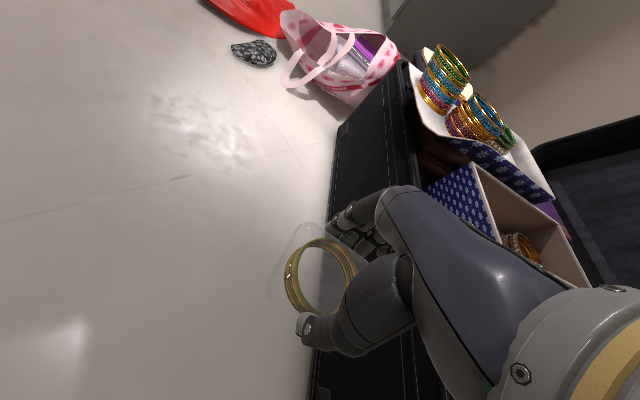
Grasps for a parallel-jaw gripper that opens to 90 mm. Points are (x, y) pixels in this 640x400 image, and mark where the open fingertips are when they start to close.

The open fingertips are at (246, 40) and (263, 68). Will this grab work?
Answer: Yes

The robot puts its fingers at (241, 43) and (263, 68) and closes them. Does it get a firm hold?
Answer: Yes

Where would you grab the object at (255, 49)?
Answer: [[245, 40], [266, 68]]

